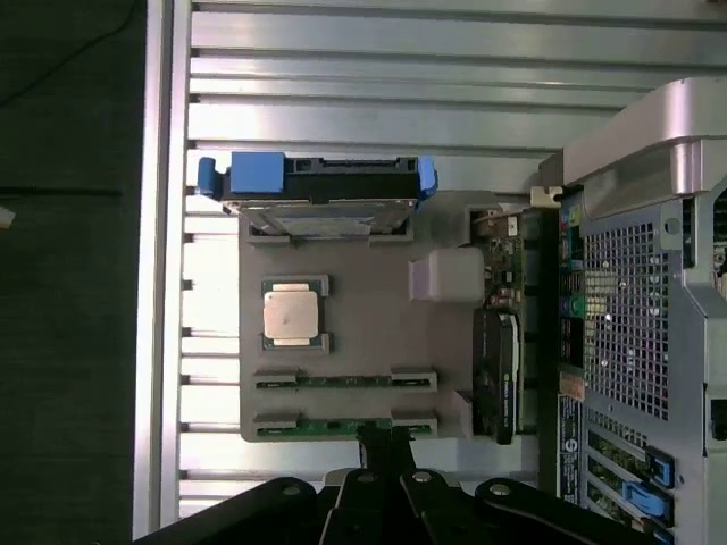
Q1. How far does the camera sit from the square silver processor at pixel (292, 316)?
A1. Roughly 35.6 centimetres.

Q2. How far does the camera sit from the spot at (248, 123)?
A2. Roughly 38.1 centimetres.

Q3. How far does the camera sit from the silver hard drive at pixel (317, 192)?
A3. Roughly 22.5 centimetres.

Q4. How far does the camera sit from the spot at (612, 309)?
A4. Roughly 29.3 centimetres.

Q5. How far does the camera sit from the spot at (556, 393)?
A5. Roughly 36.5 centimetres.

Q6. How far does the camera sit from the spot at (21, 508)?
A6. Roughly 118.4 centimetres.

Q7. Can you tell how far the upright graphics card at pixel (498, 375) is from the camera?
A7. The upright graphics card at pixel (498, 375) sits about 30.3 centimetres away.

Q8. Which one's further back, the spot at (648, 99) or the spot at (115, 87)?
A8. the spot at (115, 87)

